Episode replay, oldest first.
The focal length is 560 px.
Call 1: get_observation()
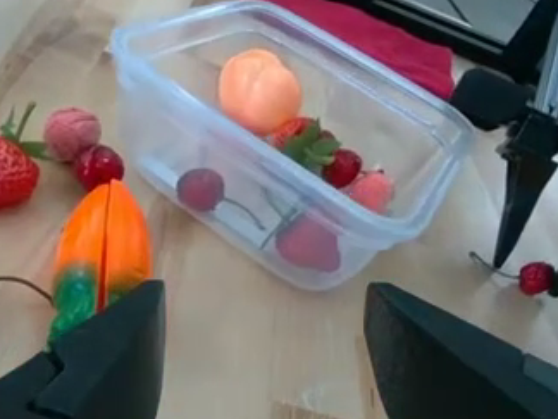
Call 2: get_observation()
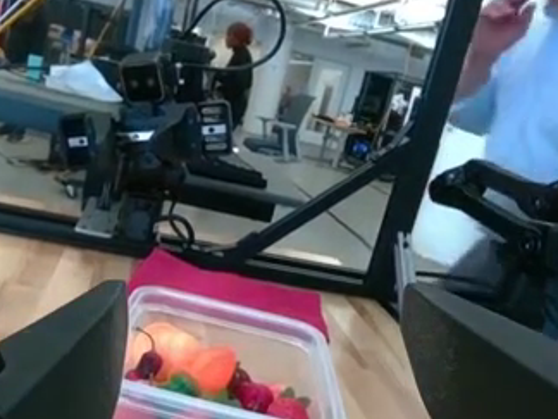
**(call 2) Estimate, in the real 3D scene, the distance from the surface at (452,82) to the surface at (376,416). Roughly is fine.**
44 centimeters

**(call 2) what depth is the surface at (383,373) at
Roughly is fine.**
61 centimeters

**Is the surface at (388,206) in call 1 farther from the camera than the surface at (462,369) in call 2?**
Yes

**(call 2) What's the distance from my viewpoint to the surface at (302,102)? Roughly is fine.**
457 centimeters

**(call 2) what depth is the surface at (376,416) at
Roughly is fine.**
52 centimeters

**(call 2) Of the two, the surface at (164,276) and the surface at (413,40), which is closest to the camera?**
The surface at (164,276)

